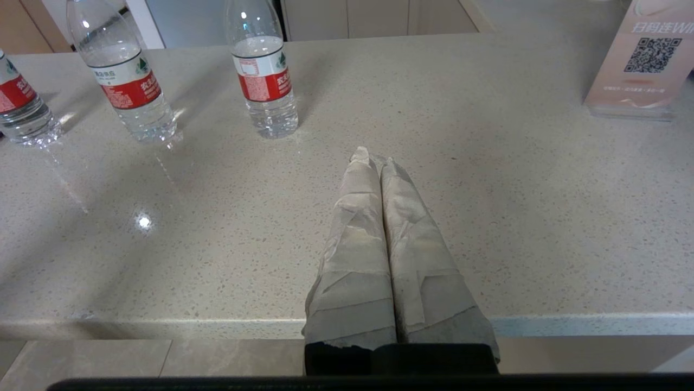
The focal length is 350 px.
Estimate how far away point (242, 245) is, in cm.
35.3
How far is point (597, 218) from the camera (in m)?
0.353
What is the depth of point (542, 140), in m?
0.443
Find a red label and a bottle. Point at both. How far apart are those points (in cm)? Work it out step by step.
Red label: at (263, 88), depth ≈ 42.2 cm
Bottle: at (251, 23), depth ≈ 38.5 cm
Gap across the image ≈ 6.1 cm
Depth gap = 42.2 − 38.5 = 3.7 cm
Distance = √(gap across the image² + depth gap²) = √(6.1² + 3.7²) = 7.1 cm
